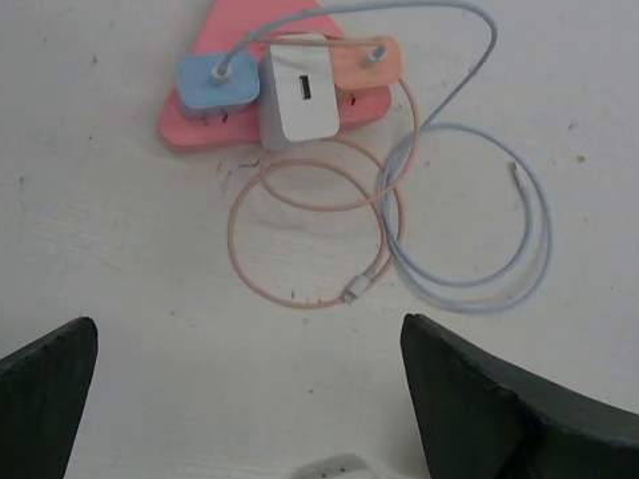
- Teleop here, how wide is the white socket adapter located at <298, 105> so I can set the jaws? Use a full sentence.
- For the white socket adapter located at <298, 105>, the width is 4.4 centimetres.
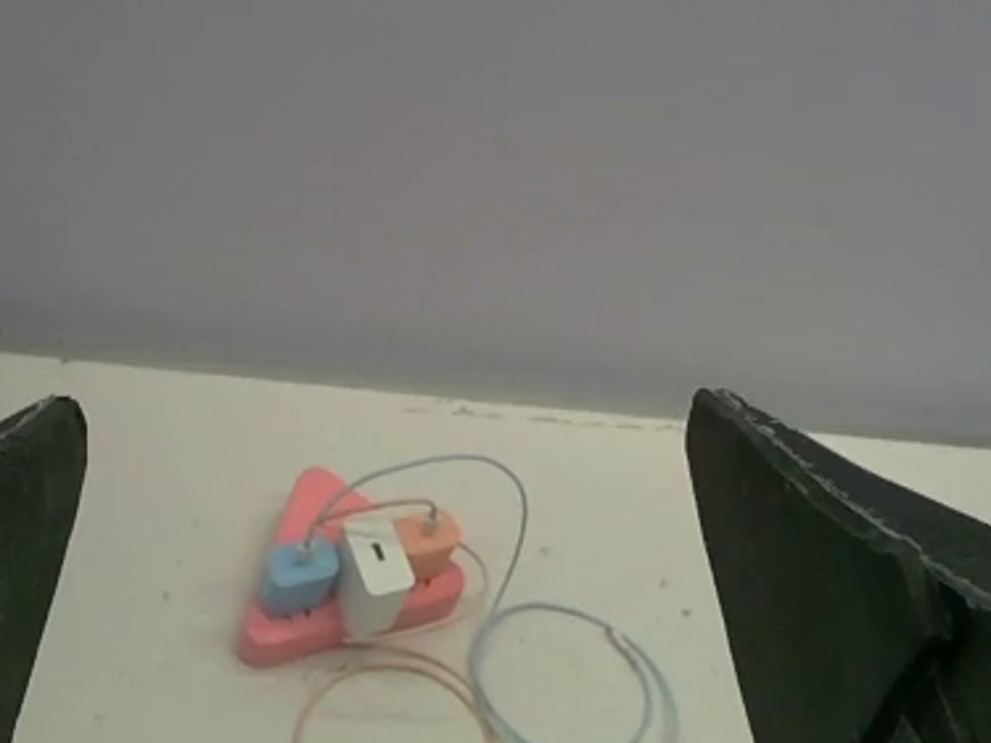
- Teleop here, how wide is the white plug located at <379, 577> so I can set the jaws? Use a full sentence.
- For the white plug located at <379, 577>, the width is 4.5 centimetres.
